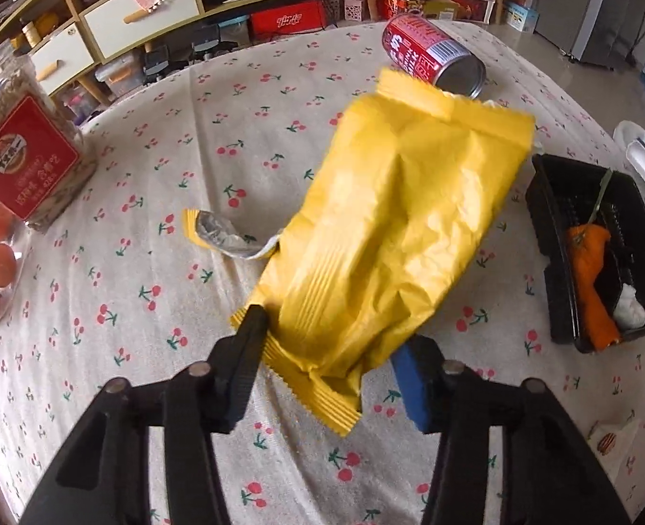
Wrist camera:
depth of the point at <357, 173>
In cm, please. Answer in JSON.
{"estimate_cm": 7.6}
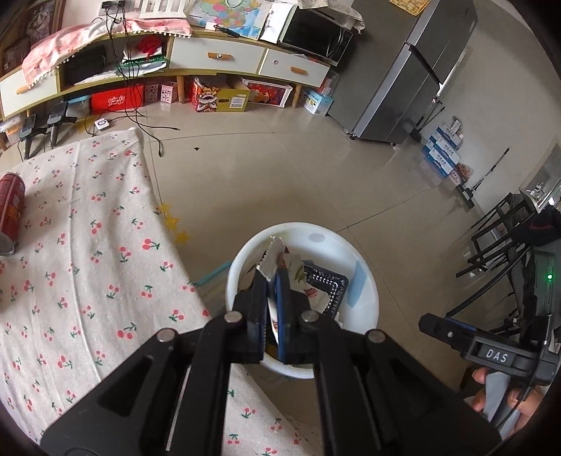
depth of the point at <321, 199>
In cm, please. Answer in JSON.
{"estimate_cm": 82.4}
